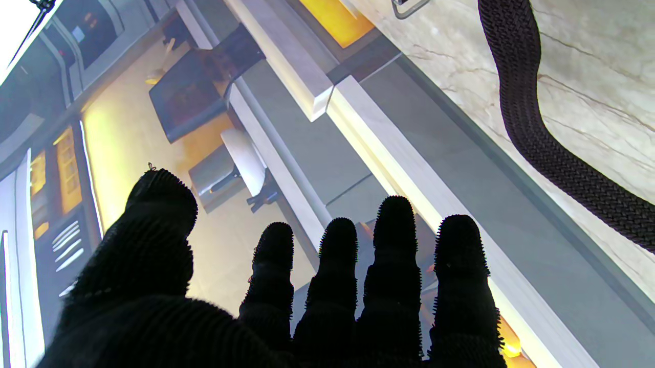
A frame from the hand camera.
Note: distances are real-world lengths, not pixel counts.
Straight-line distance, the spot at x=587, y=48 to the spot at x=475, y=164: 22 cm.
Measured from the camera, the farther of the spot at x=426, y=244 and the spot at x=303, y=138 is the spot at x=303, y=138.
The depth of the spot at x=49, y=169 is 67 cm.
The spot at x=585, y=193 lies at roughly 24 cm from the camera.
